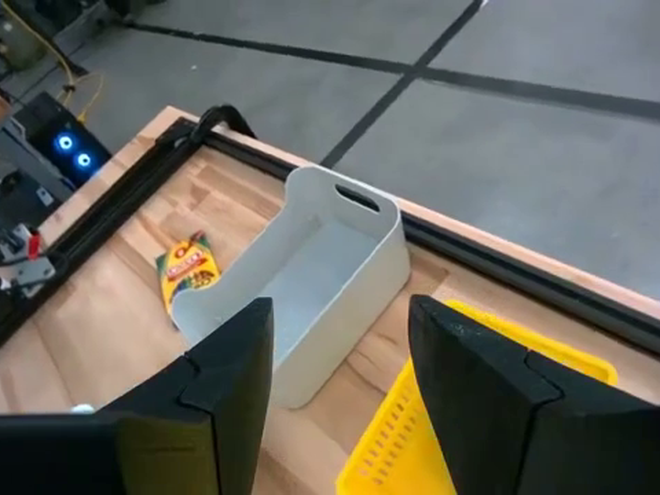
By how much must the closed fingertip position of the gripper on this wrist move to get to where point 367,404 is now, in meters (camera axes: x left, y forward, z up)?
(-0.025, 0.254, -0.109)

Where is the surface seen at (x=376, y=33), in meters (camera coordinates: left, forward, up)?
(-0.232, 2.284, 1.093)

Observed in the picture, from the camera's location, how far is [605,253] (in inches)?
48.67

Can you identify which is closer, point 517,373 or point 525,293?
point 517,373

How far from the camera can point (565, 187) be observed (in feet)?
4.571

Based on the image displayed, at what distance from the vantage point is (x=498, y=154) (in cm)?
155.9

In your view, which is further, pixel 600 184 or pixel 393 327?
pixel 600 184

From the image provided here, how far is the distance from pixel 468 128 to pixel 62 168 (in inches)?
73.48

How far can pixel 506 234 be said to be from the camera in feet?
4.517

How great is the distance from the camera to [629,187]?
1319 millimetres

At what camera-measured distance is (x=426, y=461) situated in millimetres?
323

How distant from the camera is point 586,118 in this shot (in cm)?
151.1

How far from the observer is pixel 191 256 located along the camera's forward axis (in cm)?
52.9

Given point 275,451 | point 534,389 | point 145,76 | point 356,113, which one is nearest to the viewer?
point 534,389

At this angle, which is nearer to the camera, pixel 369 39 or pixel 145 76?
pixel 369 39

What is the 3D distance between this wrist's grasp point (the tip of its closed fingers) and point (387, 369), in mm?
282

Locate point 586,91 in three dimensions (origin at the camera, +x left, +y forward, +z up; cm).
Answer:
(-88.5, 157.7, 54.0)

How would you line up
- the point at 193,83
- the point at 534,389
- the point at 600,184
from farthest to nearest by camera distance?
the point at 193,83 → the point at 600,184 → the point at 534,389

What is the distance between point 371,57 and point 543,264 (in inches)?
80.13

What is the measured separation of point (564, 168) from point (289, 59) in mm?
1615

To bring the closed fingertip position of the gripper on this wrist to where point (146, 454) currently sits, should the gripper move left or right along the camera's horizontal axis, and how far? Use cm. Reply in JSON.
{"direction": "left", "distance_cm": 2.1}

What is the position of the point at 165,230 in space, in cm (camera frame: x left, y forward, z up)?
(22.3, 59.6, 2.3)

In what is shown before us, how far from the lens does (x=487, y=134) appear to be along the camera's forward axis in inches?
64.18

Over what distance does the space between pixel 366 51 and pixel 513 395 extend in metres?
2.382

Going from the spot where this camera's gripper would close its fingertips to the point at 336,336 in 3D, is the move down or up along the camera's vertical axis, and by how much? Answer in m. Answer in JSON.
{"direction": "down", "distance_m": 0.053}

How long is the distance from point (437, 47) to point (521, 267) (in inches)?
75.95

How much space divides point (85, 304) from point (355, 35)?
2193mm
